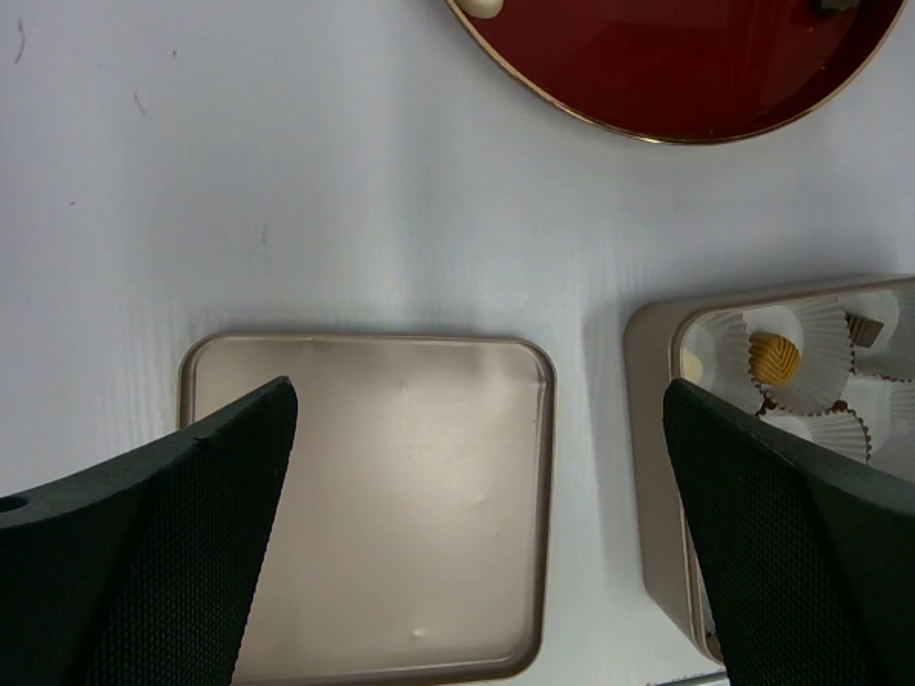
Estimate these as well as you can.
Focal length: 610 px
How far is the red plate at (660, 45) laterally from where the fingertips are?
From here, 97 millimetres right.
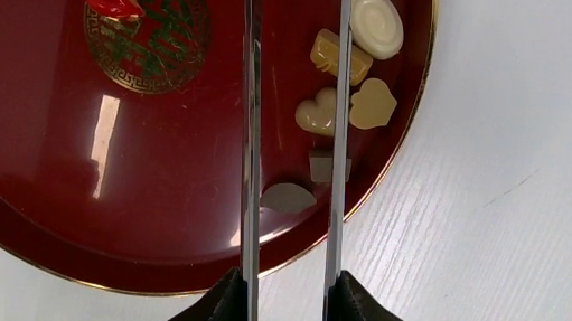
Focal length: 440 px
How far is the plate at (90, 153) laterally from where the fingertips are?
From here, 120 millimetres left.
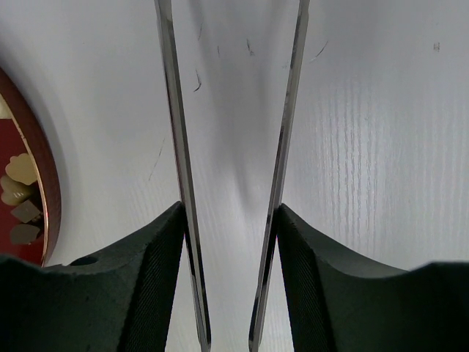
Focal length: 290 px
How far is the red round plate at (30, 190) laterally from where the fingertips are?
From here, 165 millimetres left.
